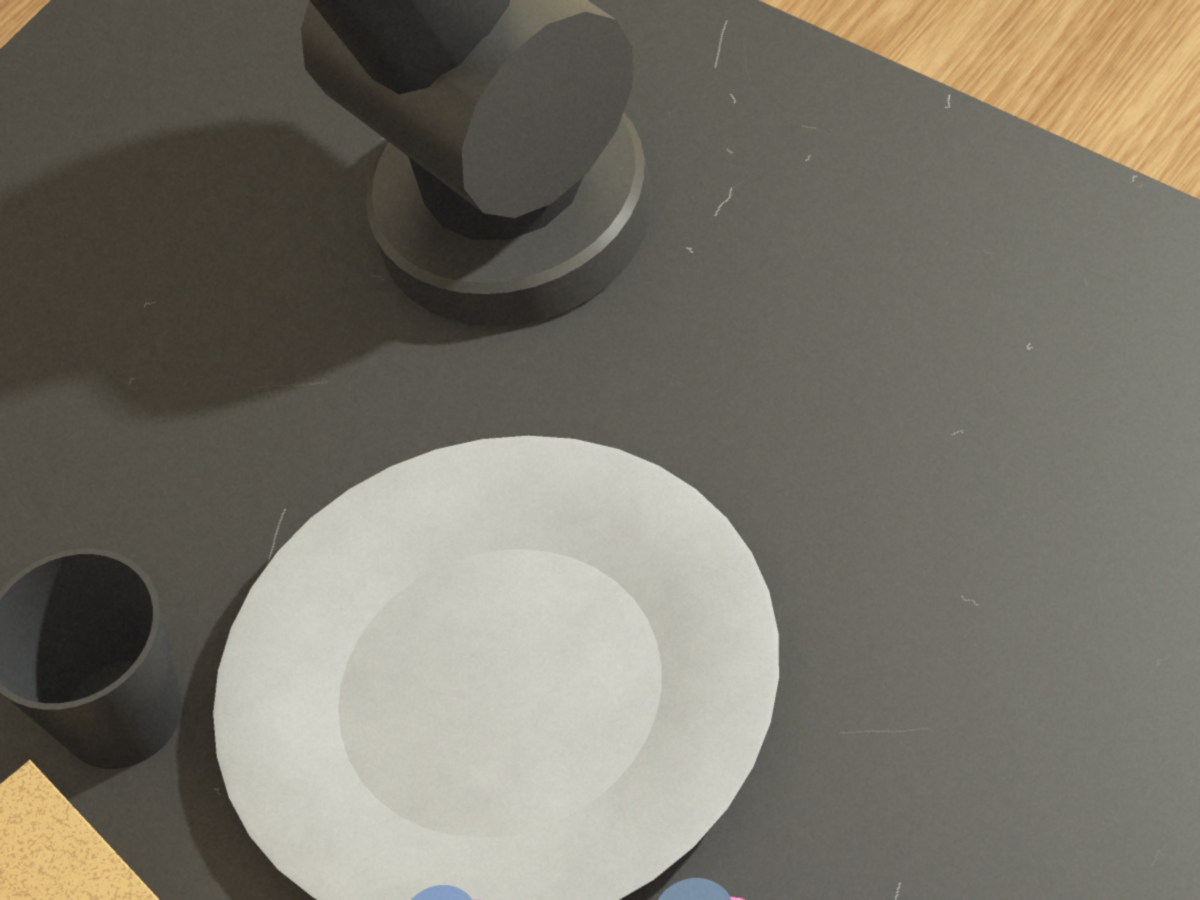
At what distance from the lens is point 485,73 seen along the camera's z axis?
133.5cm

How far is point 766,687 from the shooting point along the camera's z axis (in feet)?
4.293

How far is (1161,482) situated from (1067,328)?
10.0 centimetres

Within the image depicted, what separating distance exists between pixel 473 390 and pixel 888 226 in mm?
224

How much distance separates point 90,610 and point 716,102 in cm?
42.8

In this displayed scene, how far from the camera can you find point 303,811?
1318 mm

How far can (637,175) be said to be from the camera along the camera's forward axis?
1.468m

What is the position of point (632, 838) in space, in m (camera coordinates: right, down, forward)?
(0.014, 0.170, 1.283)

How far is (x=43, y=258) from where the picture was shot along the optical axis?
1549 millimetres

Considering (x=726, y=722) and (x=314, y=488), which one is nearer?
(x=726, y=722)

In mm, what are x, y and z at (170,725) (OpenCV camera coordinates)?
(-200, 128, 1360)

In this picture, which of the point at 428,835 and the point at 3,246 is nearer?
the point at 428,835

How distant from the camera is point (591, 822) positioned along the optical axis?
1297 millimetres

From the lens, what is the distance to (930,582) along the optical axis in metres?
1.345

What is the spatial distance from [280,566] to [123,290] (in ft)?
0.713

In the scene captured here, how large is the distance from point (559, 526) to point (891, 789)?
0.211 meters

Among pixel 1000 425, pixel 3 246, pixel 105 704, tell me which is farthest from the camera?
pixel 3 246

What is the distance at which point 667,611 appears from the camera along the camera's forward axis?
4.436 feet

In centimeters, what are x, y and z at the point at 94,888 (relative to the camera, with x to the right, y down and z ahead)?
(-21.7, 18.8, 125.5)

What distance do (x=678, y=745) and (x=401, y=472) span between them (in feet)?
0.672

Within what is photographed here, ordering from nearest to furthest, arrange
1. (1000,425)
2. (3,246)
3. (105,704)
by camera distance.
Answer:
(105,704)
(1000,425)
(3,246)

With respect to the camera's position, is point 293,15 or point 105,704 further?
point 293,15

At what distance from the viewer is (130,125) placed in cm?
159.2
